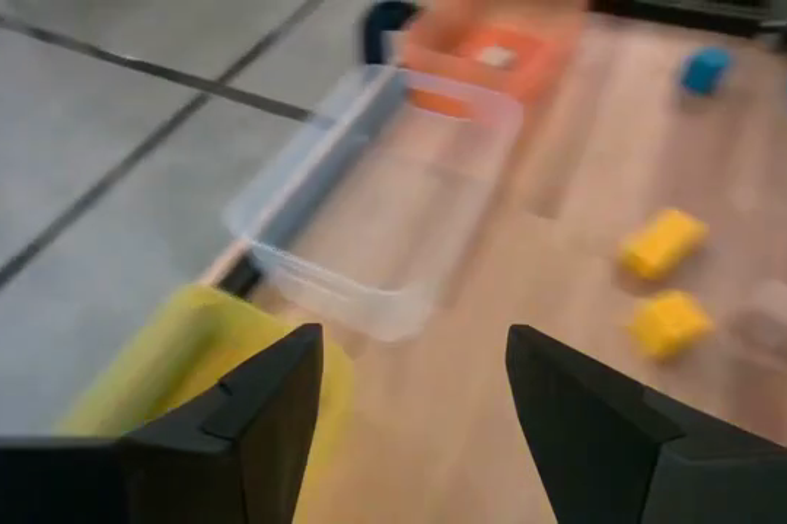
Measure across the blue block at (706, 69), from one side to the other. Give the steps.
Actual size ~ 3.2 cm
Edge pixels: (689, 59), (719, 77)
Size in the image = sqrt((719 - 689)**2 + (77 - 59)**2) = 35 px
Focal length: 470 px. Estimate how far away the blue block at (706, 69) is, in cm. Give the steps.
Depth = focal length * actual size / size in the image = 470 * 3.2 / 35 = 43.0 cm
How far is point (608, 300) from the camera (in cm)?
33.6
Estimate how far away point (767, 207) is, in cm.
37.3
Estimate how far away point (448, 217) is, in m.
0.391
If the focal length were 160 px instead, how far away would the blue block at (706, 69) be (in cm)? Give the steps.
Depth = focal length * actual size / size in the image = 160 * 3.2 / 35 = 14.6 cm
